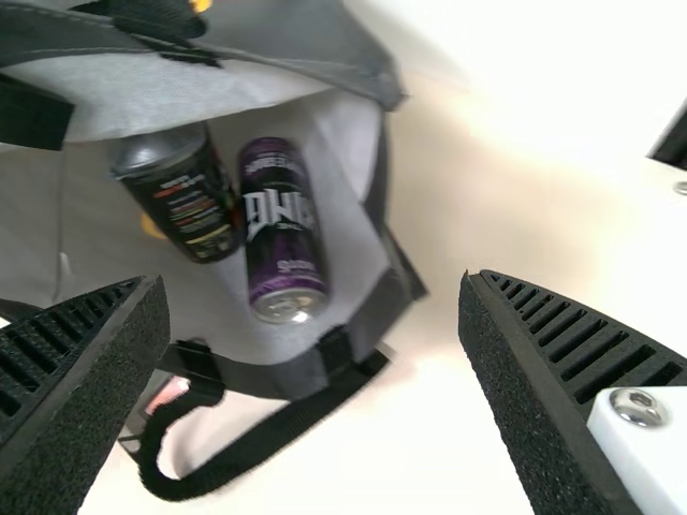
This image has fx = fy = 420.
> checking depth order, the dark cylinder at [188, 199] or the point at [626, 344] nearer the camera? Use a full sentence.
Between the dark cylinder at [188, 199] and the point at [626, 344], the lens is nearest to the point at [626, 344].
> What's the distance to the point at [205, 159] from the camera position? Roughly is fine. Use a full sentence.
The camera sees the point at [205, 159] at a depth of 12 inches.
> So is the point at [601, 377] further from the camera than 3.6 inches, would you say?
No.
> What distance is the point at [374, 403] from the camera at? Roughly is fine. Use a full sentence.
Looking through the camera, the point at [374, 403] is about 12 inches away.
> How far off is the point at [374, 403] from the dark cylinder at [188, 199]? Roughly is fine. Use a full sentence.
The actual distance between the dark cylinder at [188, 199] and the point at [374, 403] is close to 8 inches.
